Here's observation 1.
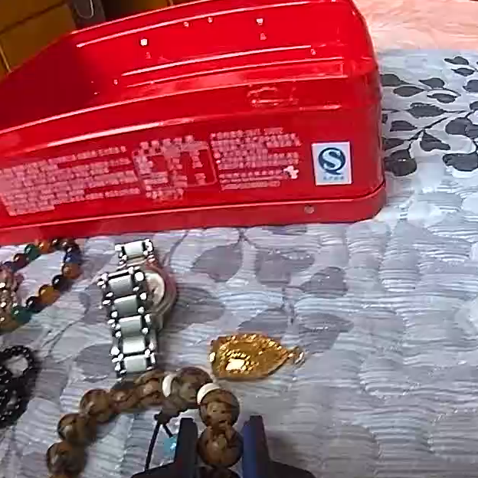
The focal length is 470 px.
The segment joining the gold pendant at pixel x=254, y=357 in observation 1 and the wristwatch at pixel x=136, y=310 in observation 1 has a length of 45 millimeters.
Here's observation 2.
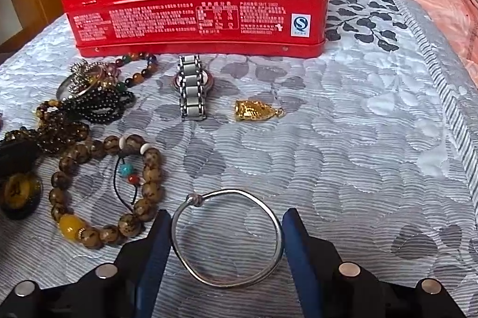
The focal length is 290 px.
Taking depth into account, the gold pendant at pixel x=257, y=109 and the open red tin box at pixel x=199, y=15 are 98 millimeters apart.
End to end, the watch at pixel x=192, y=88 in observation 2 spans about 43 millimeters.
